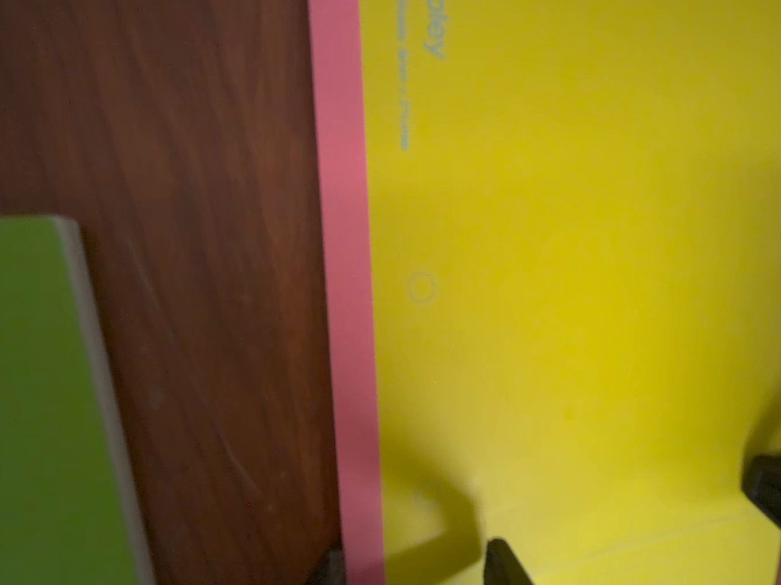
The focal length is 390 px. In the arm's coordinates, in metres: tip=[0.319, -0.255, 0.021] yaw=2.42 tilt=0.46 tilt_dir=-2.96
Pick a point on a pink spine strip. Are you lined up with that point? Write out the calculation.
Pink spine strip: at (350, 275)
Spot straight below the gripper: (417, 534)
Gap right in the picture ≈ -0.017 m
Gap up in the picture ≈ 0.061 m
Picture right, in the arm's axes = (cos(yaw), sin(yaw)) = (cos(2.42), sin(2.42)) = (-0.751, 0.661)
Picture up, in the arm's axes = (-sin(yaw), cos(yaw)) = (-0.661, -0.751)
Move = gap right × picture right + gap up × picture up = -0.017 × (-0.751, 0.661) + 0.061 × (-0.661, -0.751) = (-0.028, -0.057) m
New position = tip + move = (0.319, -0.255) + (-0.028, -0.057) = (0.291, -0.312) m
Distance to move = √((-0.028)² + (-0.057)²) = 0.064 m
Lined up (within 0.02 m)? 0.064 ≥ 0.02, so no
